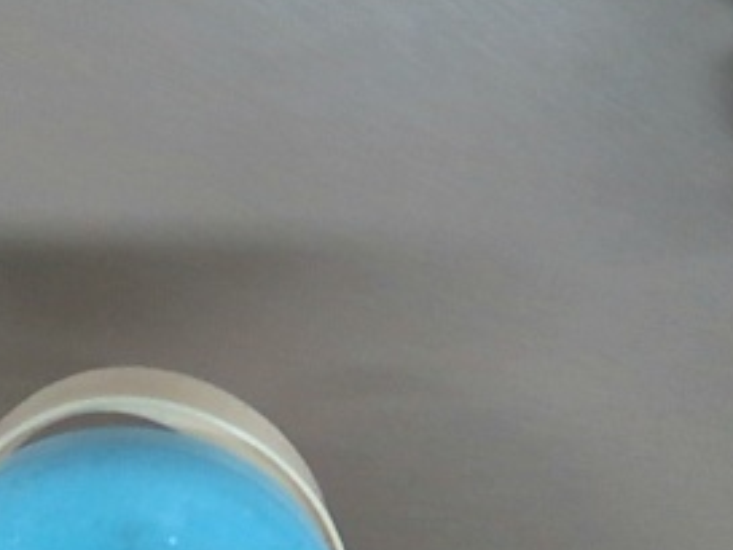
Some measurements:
1. Give me the depth of pixel [519, 245]. (in centimeters) Tell me briefly.
Maybe 19.5cm.
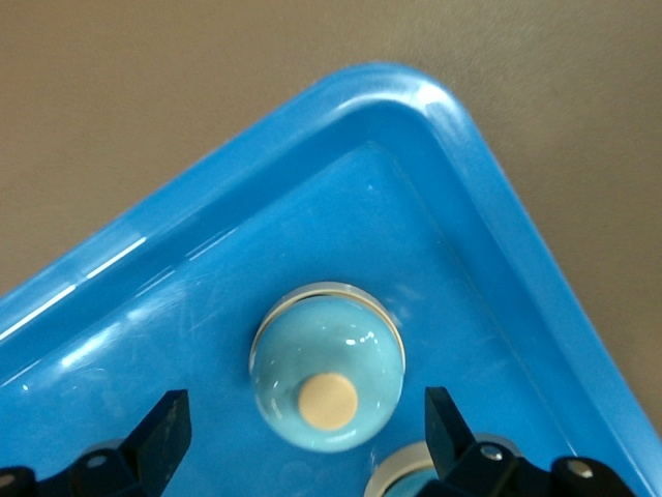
2. Give me the depth of pixel [485, 380]. (in centimeters) Tell me briefly.
Maybe 18.1cm.
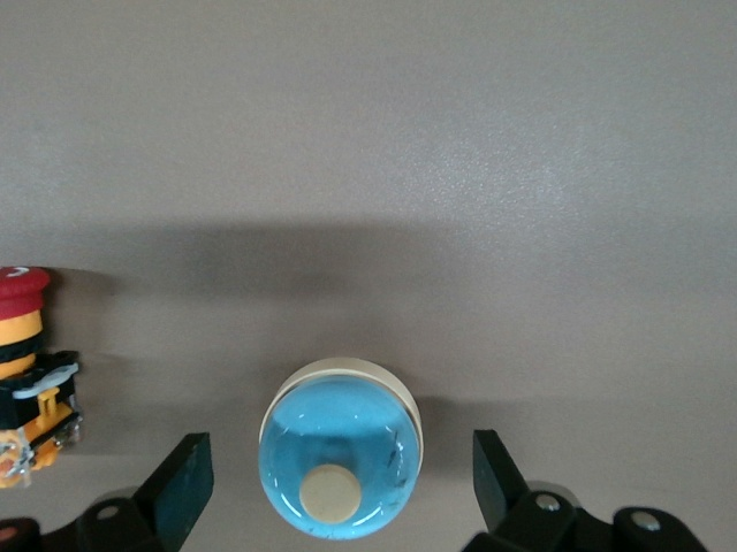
3. Give me the depth of pixel [70, 360]. (in centimeters) Tell me briefly.
Maybe 17.5cm.
